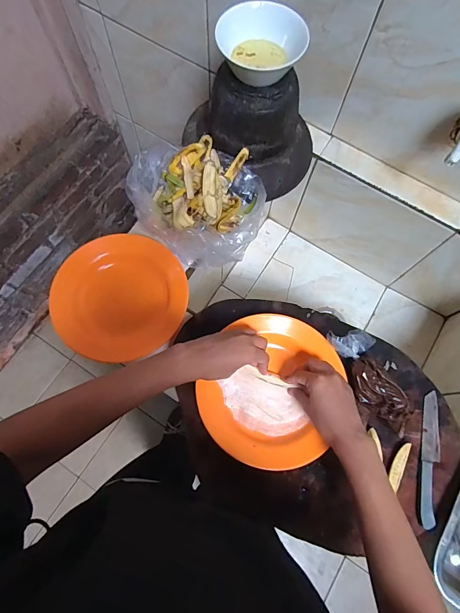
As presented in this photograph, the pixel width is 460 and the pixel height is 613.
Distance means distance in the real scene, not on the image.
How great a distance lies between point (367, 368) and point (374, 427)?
89mm

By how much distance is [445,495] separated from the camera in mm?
482

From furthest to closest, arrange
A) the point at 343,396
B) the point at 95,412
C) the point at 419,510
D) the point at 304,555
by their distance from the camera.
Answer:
the point at 304,555
the point at 419,510
the point at 343,396
the point at 95,412

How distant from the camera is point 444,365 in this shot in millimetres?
743

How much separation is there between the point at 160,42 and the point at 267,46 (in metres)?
0.36

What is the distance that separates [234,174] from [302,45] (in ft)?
0.66

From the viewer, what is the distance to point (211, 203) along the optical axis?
0.57 m

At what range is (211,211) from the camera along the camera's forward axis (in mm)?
576

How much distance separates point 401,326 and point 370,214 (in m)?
0.32

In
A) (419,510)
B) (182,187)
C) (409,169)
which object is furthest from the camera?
(409,169)

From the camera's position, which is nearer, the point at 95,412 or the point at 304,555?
the point at 95,412

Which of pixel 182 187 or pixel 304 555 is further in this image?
pixel 304 555

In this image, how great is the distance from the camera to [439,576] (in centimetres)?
43.8

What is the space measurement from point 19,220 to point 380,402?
41.07 inches

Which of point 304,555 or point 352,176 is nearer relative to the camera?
point 352,176

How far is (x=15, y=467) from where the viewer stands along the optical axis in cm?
31.0

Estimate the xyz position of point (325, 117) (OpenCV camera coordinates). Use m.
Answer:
(0.184, -0.362, 0.666)

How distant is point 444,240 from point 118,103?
95.9 centimetres

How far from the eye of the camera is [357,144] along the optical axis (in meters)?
0.68

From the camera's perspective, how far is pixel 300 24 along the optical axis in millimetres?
470

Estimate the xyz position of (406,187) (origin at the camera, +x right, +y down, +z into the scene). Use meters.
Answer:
(0.342, -0.230, 0.671)

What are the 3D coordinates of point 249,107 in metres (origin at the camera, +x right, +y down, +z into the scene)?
(0.029, -0.301, 0.526)

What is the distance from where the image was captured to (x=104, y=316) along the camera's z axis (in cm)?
56.7
